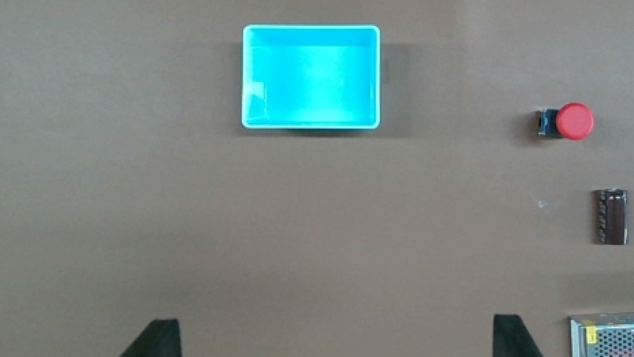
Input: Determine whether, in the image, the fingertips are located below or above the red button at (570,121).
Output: Below
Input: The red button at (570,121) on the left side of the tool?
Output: Nope
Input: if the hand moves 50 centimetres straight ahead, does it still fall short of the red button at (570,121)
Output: Nope
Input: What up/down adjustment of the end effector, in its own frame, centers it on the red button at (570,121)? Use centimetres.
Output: up 4
